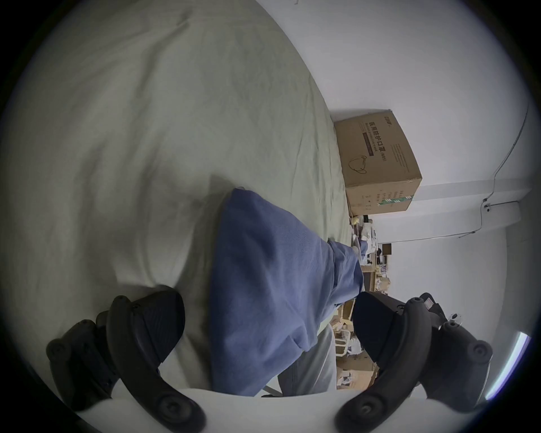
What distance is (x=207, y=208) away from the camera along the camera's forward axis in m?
0.102

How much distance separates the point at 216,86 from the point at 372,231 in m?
1.582

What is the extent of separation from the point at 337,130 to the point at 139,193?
128.2cm

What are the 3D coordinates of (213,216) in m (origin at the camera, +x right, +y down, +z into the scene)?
(-0.040, -0.001, 0.106)

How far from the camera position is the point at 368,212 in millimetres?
1168

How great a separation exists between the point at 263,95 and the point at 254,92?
21 millimetres

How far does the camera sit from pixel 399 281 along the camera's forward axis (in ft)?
7.767

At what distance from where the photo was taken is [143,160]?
0.214 ft

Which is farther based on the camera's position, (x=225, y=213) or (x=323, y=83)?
(x=323, y=83)

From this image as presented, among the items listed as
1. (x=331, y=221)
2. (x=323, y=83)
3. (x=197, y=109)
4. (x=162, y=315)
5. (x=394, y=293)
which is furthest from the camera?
(x=394, y=293)

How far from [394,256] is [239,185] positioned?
3.576 m

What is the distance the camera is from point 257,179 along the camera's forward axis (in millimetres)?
152

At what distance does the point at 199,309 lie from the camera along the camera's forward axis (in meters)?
0.088

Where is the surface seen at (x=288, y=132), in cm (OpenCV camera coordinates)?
(2.9, -13.4, 23.2)

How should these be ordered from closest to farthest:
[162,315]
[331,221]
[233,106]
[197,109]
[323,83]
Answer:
[162,315], [197,109], [233,106], [331,221], [323,83]

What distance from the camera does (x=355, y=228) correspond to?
1226 mm

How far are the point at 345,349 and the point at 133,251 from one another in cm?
228.6

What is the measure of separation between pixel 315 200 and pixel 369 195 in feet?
2.699

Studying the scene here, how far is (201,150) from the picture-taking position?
3.92 inches

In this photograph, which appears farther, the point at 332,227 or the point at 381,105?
the point at 381,105

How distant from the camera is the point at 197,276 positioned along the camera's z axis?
3.57 inches

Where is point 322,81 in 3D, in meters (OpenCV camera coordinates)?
(0.327, -0.862, 0.737)

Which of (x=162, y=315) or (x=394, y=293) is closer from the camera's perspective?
(x=162, y=315)
